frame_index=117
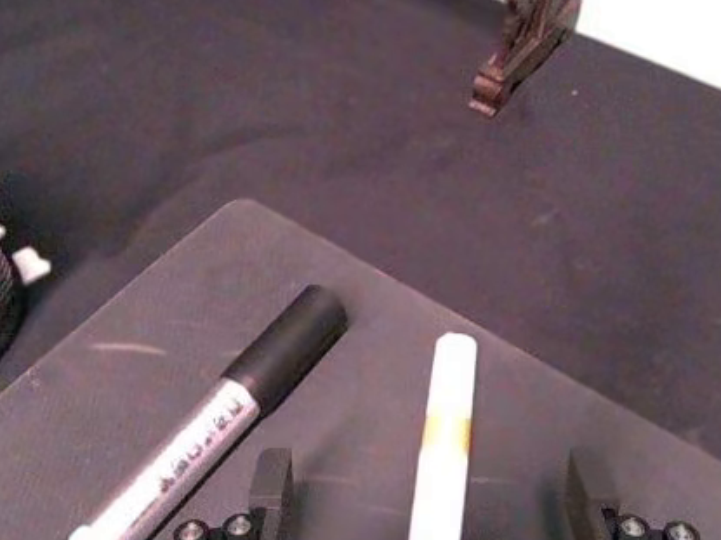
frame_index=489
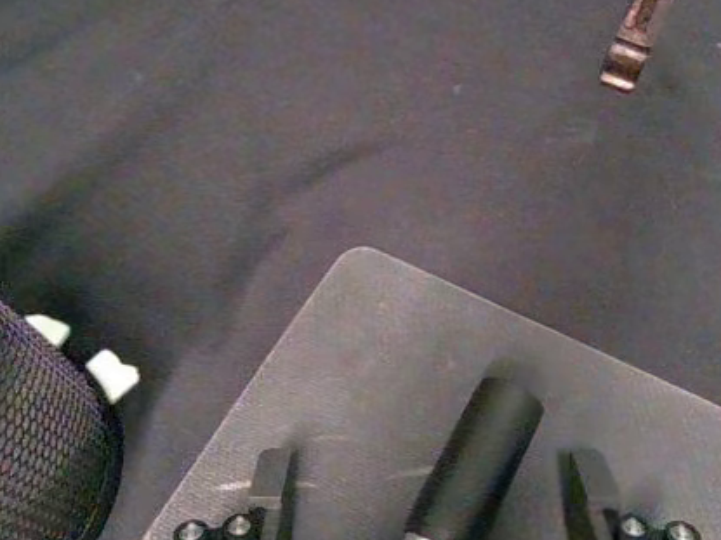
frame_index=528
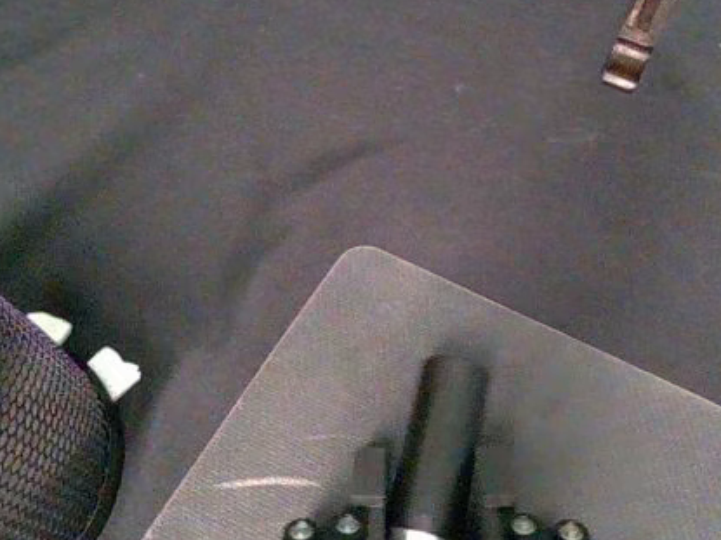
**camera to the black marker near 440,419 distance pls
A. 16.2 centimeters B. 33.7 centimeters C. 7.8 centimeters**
A.

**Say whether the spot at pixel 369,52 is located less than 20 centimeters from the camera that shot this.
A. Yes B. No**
B.

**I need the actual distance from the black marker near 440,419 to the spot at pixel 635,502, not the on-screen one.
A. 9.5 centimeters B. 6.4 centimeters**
B.

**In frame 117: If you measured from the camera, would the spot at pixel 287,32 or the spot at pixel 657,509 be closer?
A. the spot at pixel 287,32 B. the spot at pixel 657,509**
B.

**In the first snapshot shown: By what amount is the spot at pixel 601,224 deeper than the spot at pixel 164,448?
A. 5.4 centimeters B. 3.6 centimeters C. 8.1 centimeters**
C.

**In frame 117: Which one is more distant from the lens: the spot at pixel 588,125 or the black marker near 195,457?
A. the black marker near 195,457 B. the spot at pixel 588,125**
B.

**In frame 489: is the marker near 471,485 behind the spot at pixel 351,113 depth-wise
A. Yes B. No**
B.

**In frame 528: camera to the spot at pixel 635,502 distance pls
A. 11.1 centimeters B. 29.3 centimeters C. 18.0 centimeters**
C.

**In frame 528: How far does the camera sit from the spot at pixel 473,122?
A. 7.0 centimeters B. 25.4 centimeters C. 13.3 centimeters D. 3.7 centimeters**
B.

